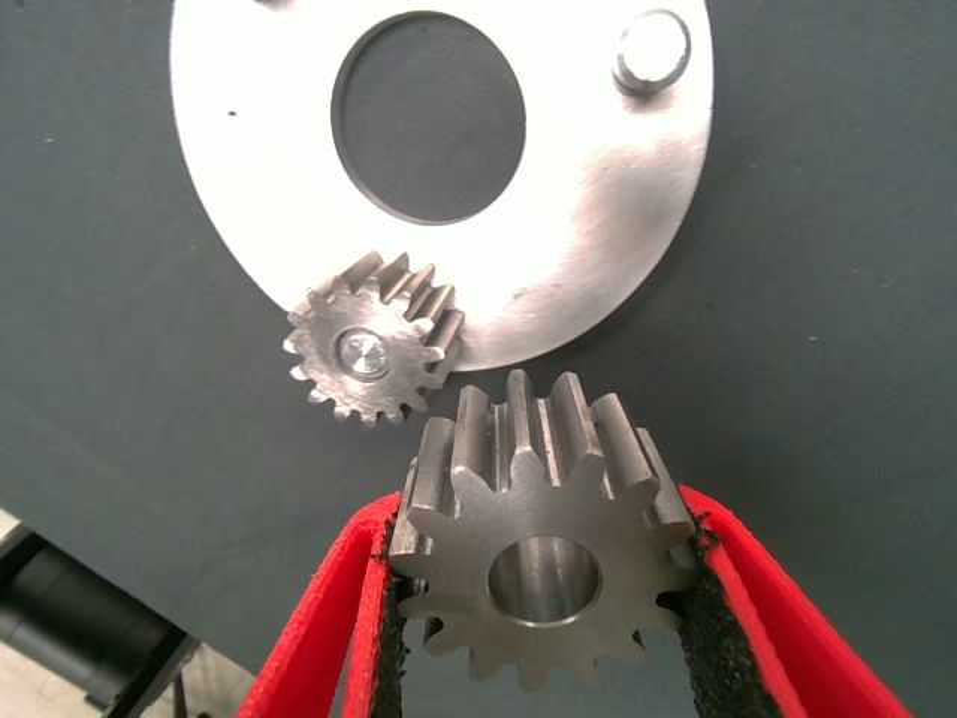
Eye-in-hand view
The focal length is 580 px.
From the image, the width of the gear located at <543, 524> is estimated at 0.040 meters.
